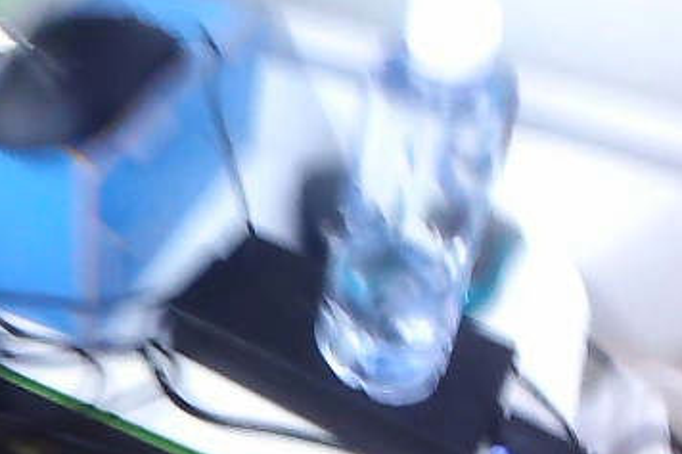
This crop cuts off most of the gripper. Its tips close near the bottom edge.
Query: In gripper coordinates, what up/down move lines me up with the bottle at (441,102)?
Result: 78 mm down
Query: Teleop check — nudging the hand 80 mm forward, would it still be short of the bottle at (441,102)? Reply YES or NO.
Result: YES
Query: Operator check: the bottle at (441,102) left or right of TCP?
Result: Right
